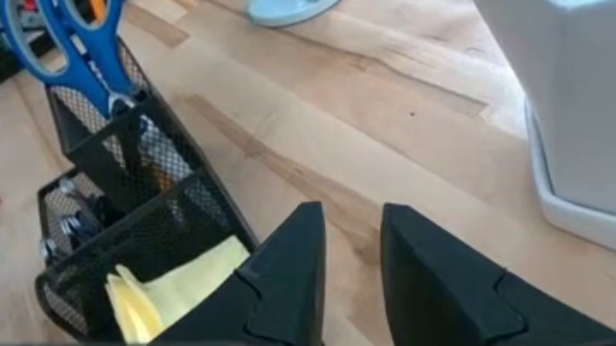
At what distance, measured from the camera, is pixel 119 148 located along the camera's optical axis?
0.934ft

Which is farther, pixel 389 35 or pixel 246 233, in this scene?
pixel 389 35

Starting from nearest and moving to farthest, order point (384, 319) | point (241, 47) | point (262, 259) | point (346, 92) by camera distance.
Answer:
1. point (262, 259)
2. point (384, 319)
3. point (346, 92)
4. point (241, 47)

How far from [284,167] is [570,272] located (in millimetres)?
176

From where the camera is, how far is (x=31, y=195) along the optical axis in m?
0.45

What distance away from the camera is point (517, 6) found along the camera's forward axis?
0.17 meters

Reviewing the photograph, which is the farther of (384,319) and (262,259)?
(384,319)

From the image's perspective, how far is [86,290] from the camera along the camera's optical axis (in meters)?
0.30

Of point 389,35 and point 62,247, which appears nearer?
point 62,247

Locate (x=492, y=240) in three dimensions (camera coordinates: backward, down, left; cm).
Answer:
(-26.5, 3.1, -8.7)

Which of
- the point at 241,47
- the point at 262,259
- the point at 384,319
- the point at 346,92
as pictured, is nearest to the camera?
the point at 262,259

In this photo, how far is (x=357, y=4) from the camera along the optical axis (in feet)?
1.51

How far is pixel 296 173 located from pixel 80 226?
12.9cm

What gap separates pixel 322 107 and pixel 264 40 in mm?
129

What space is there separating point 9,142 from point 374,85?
1.194ft

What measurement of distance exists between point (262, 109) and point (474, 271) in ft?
1.11

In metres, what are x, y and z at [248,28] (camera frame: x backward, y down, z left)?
(-0.504, -0.132, 0.054)

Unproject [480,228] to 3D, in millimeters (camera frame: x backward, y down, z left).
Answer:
(-272, 26, -83)

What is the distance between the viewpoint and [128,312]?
272mm

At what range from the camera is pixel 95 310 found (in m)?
0.30

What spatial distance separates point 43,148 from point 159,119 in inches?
10.35

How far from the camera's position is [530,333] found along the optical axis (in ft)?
0.20

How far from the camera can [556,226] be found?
25.0cm
